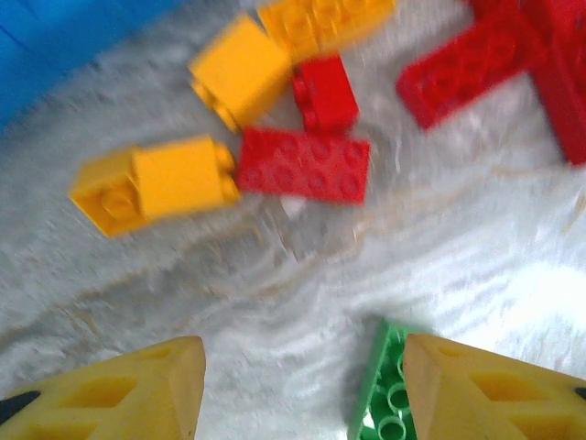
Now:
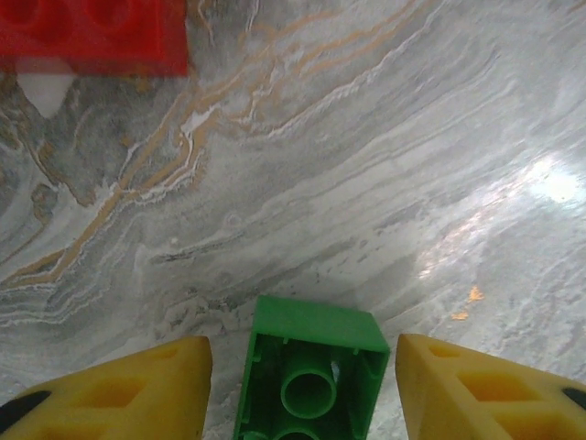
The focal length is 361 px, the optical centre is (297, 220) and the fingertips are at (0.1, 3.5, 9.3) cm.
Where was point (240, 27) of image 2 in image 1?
[385, 188]
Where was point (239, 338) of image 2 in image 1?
[365, 342]
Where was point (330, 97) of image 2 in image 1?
[424, 222]
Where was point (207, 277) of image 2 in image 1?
[353, 305]
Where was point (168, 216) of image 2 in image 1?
[338, 271]
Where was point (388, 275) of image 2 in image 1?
[448, 316]
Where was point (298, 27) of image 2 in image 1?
[412, 191]
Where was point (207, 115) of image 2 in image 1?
[365, 225]
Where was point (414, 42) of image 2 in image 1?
[465, 202]
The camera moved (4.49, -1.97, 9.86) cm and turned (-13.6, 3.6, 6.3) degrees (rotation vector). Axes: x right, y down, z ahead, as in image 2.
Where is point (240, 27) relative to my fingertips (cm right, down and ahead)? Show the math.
In image 1: (385, 188)
Lens distortion: small
Without the rotation = (385, 188) rotated by (13.6, -3.6, -6.3) degrees = (356, 90)
Parallax in x = 356 − 240 = 116 px
Pixels from centre = 356 − 297 = 59 px
Depth = (focal length × move right − pixels from centre × move ahead) / parallax = (361 × 4.49 − 59 × 9.86) / 116 = (1620.89 − 581.74) / 116 = 1039.15 / 116 = 9.0 cm
Right of the camera = (x − centre x) × depth / focal length = (240 − 297) × 9.0 / 361 = -1.4 cm
Down from the camera = (y − centre y) × depth / focal length = (27 − 220) × 9.0 / 361 = -4.8 cm
Offset = (right, down, depth) − fingertips = (-1.4, -4.8, 9.0) − (0.1, 3.5, 9.3) = (-1.5, -8.3, -0.3) cm
If I closed now, would that point be between the fingertips? no
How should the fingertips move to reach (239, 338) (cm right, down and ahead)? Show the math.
In image 1: (365, 342)
Lens distortion: small
Without the rotation = (365, 342) rotated by (13.6, -3.6, -6.3) degrees = (347, 245)
Parallax in x = 347 − 239 = 108 px
Pixels from centre = 347 − 297 = 50 px
Depth = (focal length × move right − pixels from centre × move ahead) / parallax = (361 × 4.49 − 50 × 9.86) / 108 = (1620.89 − 493) / 108 = 1127.89 / 108 = 10.4 cm
Right of the camera = (x − centre x) × depth / focal length = (239 − 297) × 10.4 / 361 = -1.7 cm
Down from the camera = (y − centre y) × depth / focal length = (338 − 220) × 10.4 / 361 = 3.4 cm
Offset = (right, down, depth) − fingertips = (-1.7, 3.4, 10.4) − (0.1, 3.5, 9.3) = (-1.8, -0.1, 1.1) cm
If I closed now, would that point be between the fingertips? maybe
